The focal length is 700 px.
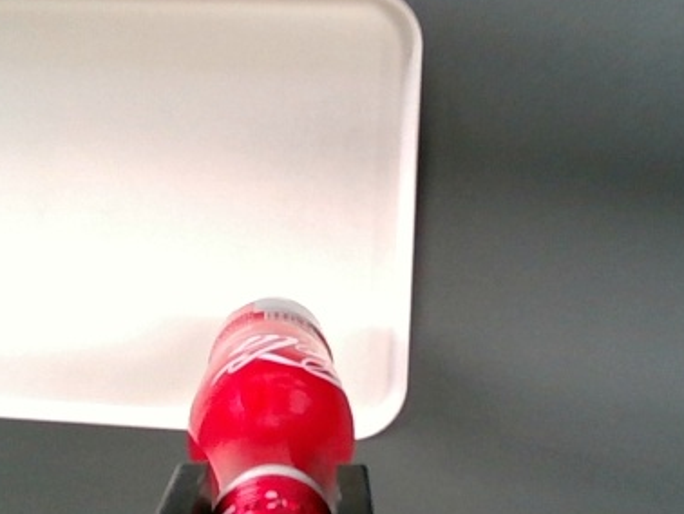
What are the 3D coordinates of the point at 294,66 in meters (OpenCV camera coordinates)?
(-0.030, -0.116, 0.425)

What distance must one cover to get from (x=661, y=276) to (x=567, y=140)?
9.9 centimetres

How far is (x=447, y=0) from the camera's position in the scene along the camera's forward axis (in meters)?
0.43

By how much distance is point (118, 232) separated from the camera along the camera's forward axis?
1.390 feet

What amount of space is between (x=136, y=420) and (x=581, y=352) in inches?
10.75

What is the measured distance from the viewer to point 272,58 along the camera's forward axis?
42.5 centimetres

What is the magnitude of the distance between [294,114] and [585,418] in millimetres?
254

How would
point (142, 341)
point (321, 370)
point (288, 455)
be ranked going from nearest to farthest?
point (288, 455)
point (321, 370)
point (142, 341)

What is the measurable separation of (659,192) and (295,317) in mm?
285

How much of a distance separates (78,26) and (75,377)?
218 mm

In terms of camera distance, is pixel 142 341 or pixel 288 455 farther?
pixel 142 341

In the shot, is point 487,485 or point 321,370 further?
point 487,485

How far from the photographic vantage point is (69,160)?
0.42 metres

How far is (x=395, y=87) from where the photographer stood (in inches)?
16.74

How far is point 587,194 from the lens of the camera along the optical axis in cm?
42.6

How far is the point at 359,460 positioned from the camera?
1.389 ft

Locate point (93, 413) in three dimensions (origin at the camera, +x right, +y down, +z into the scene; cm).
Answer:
(-15.4, 9.7, 42.1)

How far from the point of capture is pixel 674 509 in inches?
16.69

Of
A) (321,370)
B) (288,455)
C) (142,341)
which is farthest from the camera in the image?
(142,341)

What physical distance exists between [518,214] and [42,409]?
315 millimetres

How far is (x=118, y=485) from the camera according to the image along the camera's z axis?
423 mm

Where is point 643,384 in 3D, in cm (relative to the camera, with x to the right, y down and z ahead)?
(18.0, 7.7, 42.5)

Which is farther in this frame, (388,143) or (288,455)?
(388,143)
